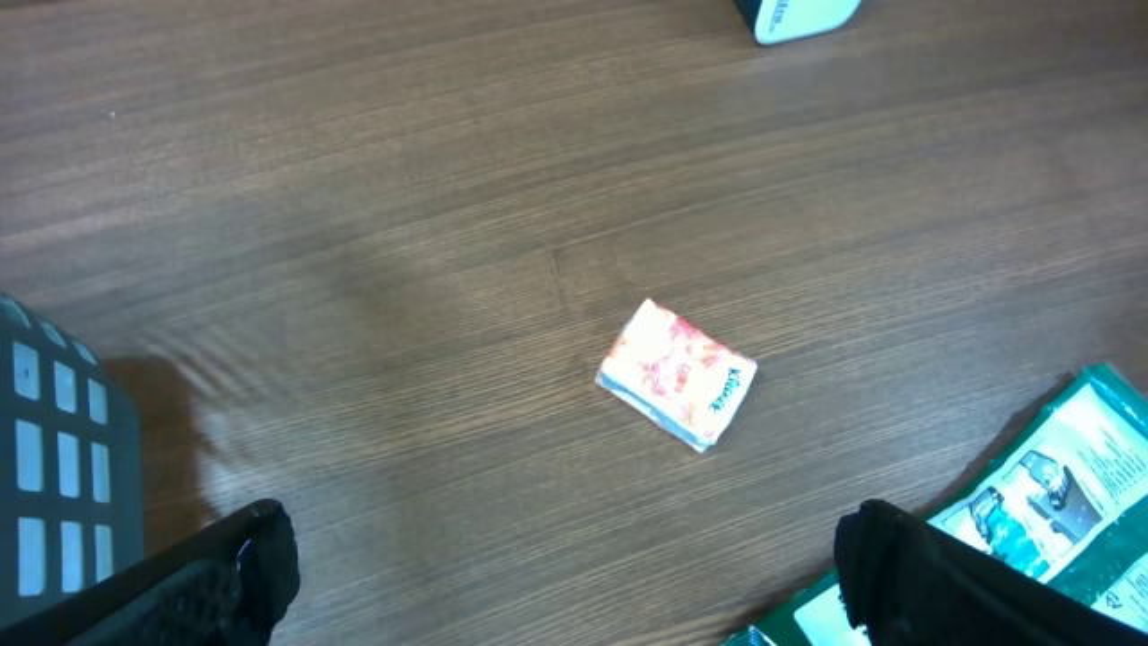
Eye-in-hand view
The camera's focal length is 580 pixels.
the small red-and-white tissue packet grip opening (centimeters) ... 7.4
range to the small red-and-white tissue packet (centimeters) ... 31.6
